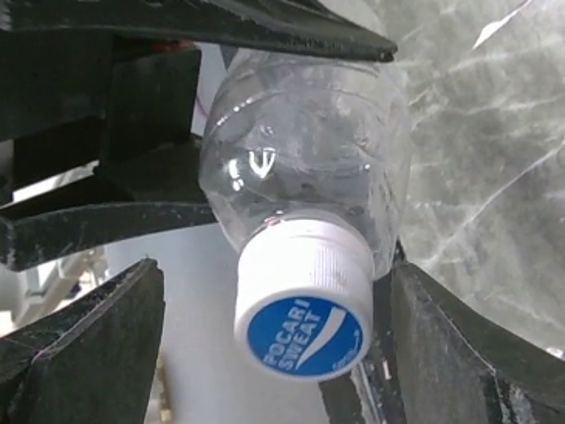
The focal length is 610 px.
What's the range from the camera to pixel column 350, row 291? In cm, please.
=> Depth: 12.0 cm.
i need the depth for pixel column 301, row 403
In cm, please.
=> Close to 47.3 cm.
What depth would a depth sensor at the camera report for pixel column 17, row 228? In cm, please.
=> About 19.1 cm from the camera.
